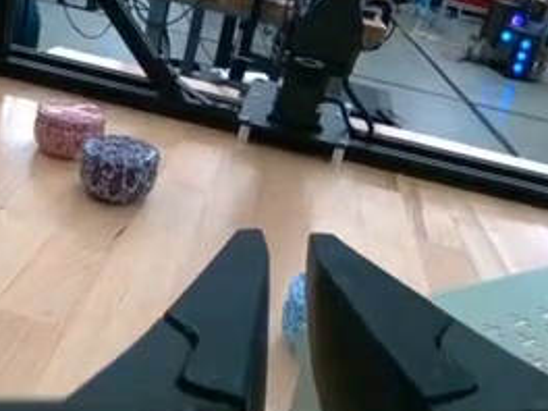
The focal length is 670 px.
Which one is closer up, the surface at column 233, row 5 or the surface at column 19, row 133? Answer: The surface at column 19, row 133.
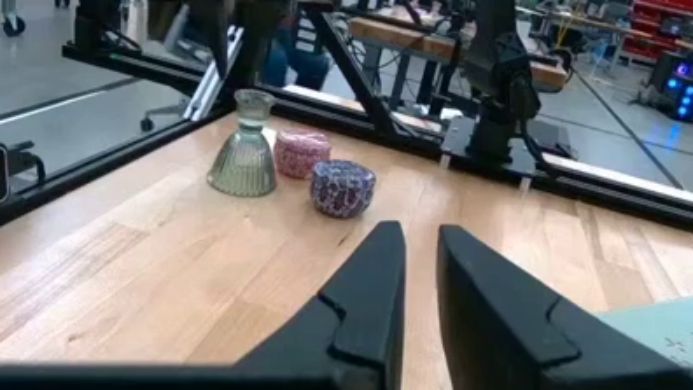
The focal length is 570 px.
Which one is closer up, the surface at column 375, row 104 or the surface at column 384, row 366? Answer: The surface at column 384, row 366.
